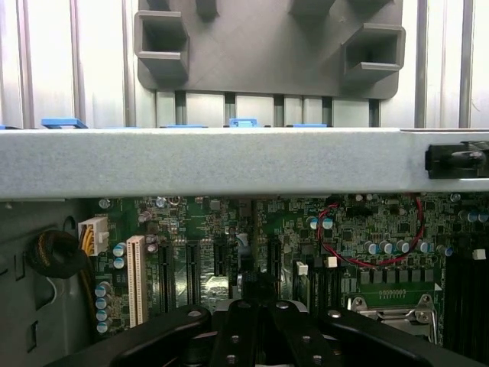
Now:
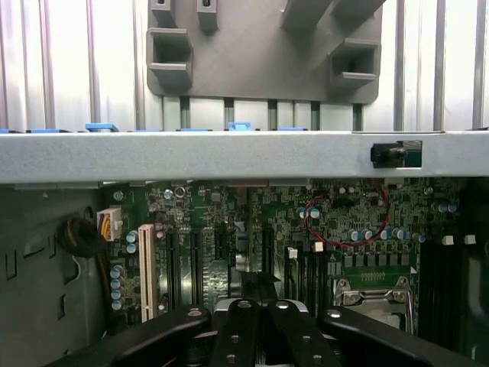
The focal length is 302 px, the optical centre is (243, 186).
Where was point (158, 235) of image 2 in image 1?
[149, 248]
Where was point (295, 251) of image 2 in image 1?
[305, 266]
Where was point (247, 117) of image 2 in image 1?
[250, 114]
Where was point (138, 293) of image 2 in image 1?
[127, 313]
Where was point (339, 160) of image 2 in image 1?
[383, 168]
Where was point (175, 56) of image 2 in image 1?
[168, 44]
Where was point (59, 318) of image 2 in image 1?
[29, 350]
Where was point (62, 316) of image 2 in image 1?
[33, 348]
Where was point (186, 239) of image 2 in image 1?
[181, 252]
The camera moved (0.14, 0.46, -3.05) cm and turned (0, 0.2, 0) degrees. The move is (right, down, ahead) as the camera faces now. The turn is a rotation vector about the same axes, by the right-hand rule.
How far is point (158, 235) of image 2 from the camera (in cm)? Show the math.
Same point in image 1: (149, 248)
Lens distortion: small
Corrected for the turn = (149, 248) rotated by (0, -0.2, 0) degrees = (148, 248)
Shift in y = 248 - 235 = 13 px
Pixels from centre = 248 - 186 = 62 px
Depth = (focal length · move down - pixels from centre · move ahead) / shift = (302 · 0.46 - 62 · (-3.05)) / 13 = (138.92 - (-189.1)) / 13 = 328.02 / 13 = 25.2 cm
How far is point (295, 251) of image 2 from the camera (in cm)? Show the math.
Same point in image 1: (305, 266)
Lens distortion: small
Corrected for the turn = (305, 266) rotated by (0, -0.2, 0) degrees = (304, 266)
Shift in y = 266 - 251 = 15 px
Pixels from centre = 266 - 186 = 80 px
Depth = (focal length · move down - pixels from centre · move ahead) / shift = (302 · 0.46 - 80 · (-3.05)) / 15 = (138.92 - (-244)) / 15 = 382.92 / 15 = 25.5 cm
